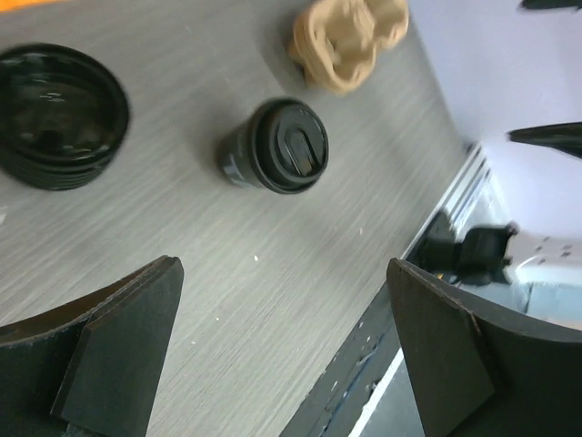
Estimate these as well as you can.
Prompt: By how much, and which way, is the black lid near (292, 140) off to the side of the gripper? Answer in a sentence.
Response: The horizontal offset in the image from the tool tip to the black lid near (292, 140) is 0.5 cm to the right.

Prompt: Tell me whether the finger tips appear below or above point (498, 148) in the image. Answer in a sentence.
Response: In the image, the finger tips are below point (498, 148).

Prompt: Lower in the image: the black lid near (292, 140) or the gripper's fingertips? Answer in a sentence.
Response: In the image, the gripper's fingertips appear lower than the black lid near (292, 140).

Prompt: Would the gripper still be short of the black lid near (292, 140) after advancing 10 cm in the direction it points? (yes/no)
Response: yes

